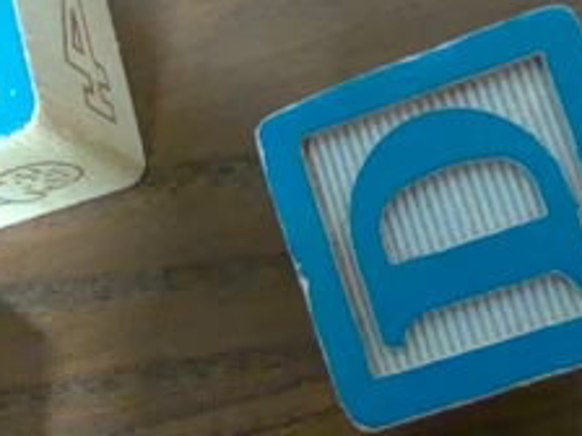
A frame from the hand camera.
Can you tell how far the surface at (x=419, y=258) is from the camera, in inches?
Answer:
About 2.8 in
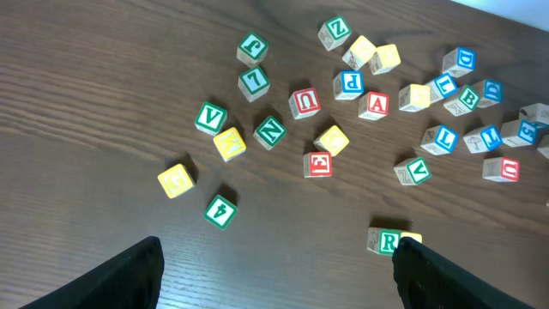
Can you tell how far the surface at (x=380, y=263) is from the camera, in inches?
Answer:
About 15.0 in
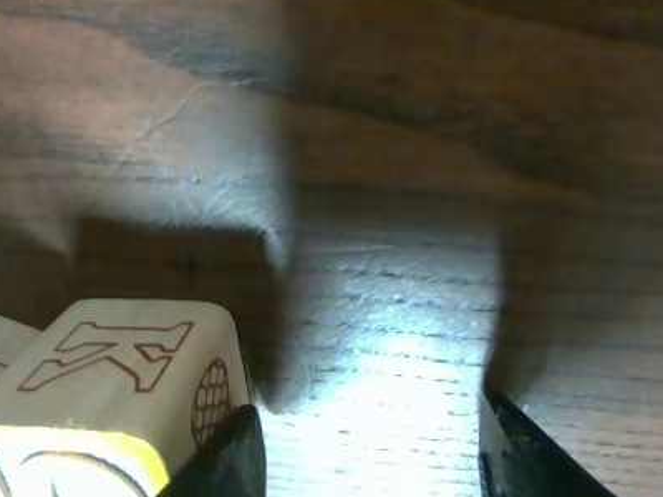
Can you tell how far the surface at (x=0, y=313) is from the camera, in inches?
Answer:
About 4.0 in
